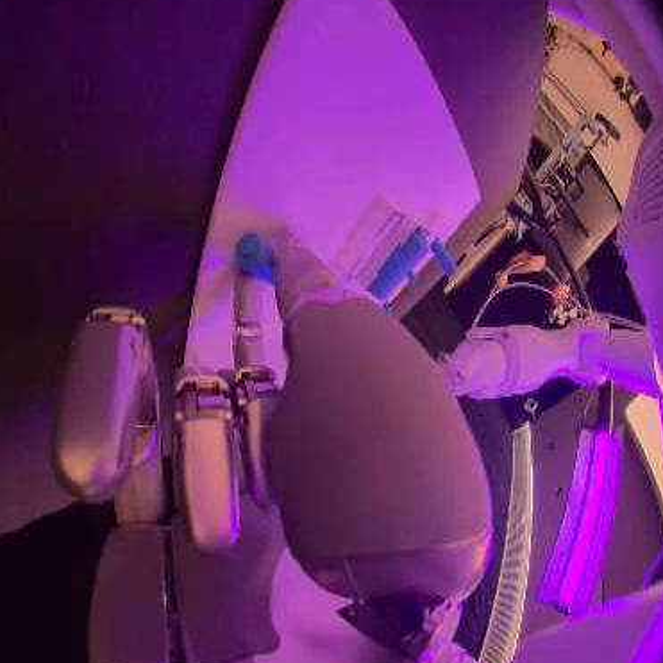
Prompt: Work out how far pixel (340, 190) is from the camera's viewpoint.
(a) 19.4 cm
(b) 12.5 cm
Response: (b)

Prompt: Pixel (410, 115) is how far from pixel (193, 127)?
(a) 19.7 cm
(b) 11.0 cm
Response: (b)

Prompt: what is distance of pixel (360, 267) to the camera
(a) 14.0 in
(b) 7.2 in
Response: (b)

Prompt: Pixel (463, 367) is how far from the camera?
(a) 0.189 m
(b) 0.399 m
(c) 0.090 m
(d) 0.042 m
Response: (b)

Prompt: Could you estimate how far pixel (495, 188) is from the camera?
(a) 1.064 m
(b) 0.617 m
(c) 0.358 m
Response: (c)

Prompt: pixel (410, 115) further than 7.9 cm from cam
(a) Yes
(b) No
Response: (a)

